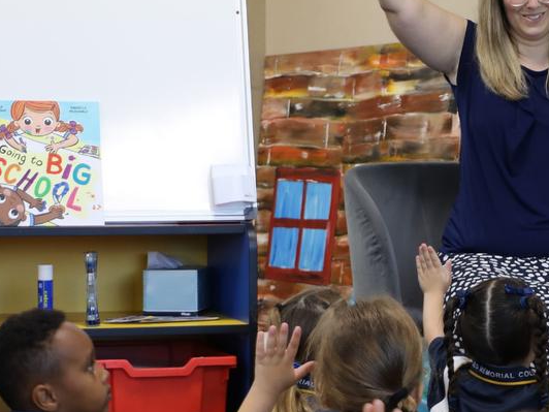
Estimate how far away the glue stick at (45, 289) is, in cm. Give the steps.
Opposite edges: (45, 263), (45, 309)
Actual size ≈ 11.6 cm
Apparent size = 309 − 263 = 46 px
Focal length ≈ 1320 px
Depth = focal length × actual size ÷ apparent size = 1320 × 11.6 ÷ 46 = 332.9 cm
